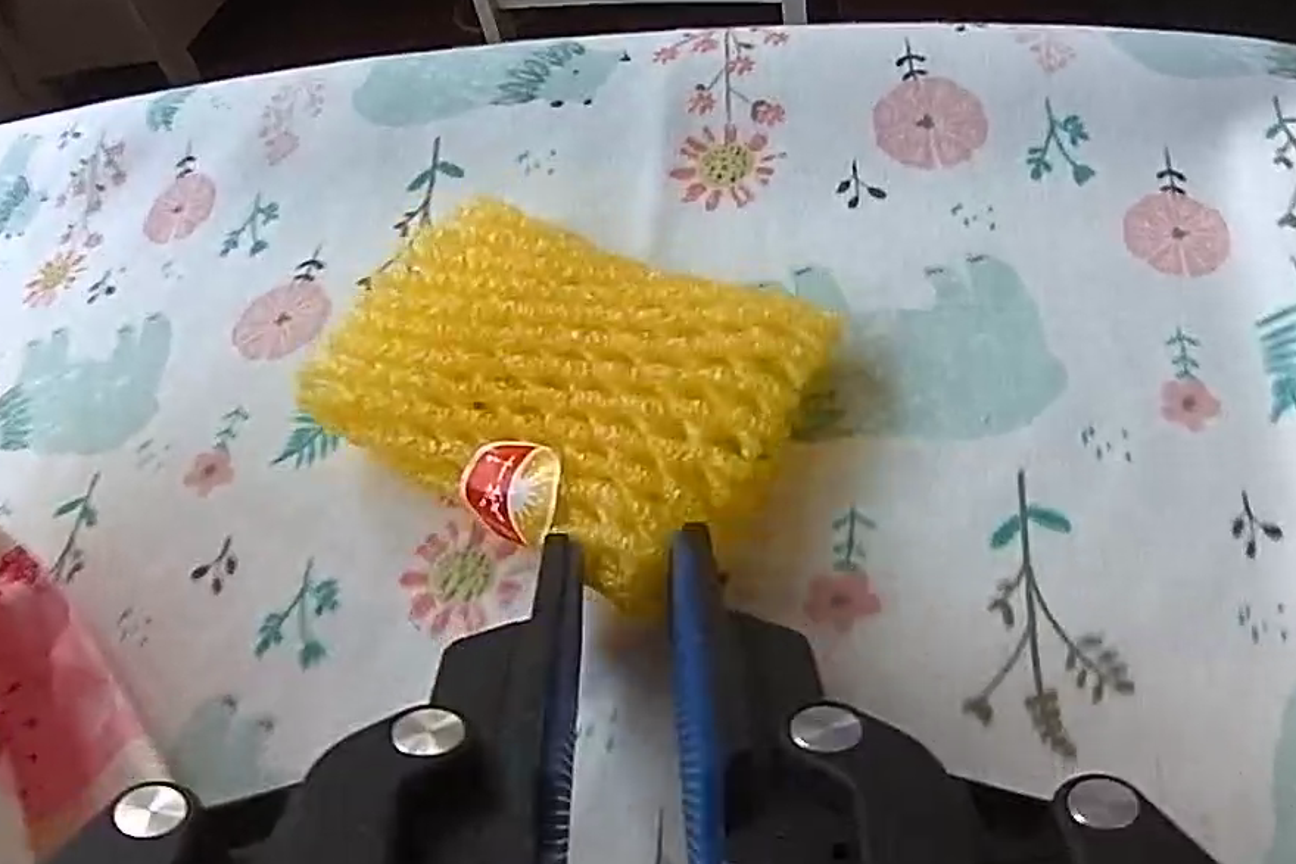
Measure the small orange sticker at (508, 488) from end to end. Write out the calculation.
Real size ≈ 1.5 cm
Edges: (498, 538), (519, 442)
Size in pixels = sqrt((519 - 498)^2 + (538 - 442)^2) = 98 px
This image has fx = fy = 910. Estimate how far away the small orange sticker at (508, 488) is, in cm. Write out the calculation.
Distance from the camera = focal length * real size / size in pixels = 910 * 1.5 / 98 = 13.9 cm
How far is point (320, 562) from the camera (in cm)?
14.8
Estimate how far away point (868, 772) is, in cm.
7.3
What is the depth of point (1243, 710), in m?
0.10
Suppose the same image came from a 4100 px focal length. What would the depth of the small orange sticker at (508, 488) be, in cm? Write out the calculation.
Distance from the camera = focal length * real size / size in pixels = 4100 * 1.5 / 98 = 62.8 cm
